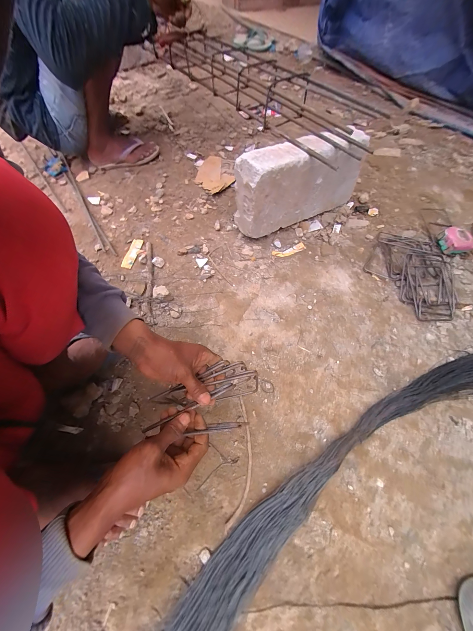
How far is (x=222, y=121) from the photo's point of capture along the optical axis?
3.898 ft

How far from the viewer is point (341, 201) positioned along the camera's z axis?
75.6 cm

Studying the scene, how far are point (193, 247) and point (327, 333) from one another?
18.69 inches

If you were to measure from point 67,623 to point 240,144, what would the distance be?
57.95 inches

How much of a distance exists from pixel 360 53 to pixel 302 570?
2312mm

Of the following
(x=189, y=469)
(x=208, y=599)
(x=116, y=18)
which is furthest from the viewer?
(x=116, y=18)

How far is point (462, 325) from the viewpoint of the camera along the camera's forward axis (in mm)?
542

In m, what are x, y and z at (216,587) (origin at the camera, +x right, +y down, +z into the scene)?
(-0.029, 0.404, 0.324)

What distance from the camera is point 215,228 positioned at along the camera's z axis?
0.737 meters

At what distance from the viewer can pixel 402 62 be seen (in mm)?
1162

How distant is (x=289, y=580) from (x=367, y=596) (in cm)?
11.6

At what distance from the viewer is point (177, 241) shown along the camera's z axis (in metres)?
0.725

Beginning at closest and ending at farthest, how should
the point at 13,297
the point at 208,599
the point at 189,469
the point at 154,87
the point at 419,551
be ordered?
1. the point at 13,297
2. the point at 189,469
3. the point at 208,599
4. the point at 419,551
5. the point at 154,87

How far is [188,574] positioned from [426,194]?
1219 mm

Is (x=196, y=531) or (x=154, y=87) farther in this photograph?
(x=154, y=87)

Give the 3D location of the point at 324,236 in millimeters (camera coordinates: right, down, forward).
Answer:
(287, -259, 712)

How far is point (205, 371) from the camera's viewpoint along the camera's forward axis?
0.365 m

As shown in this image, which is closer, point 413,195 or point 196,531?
point 196,531

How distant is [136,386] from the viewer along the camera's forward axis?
49.3 cm

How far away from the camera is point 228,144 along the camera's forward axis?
98.6 cm

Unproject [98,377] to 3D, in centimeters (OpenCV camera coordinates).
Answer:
(-31.1, 13.9, 49.0)

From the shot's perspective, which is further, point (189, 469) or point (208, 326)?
point (208, 326)

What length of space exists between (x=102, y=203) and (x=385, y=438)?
1.104 metres
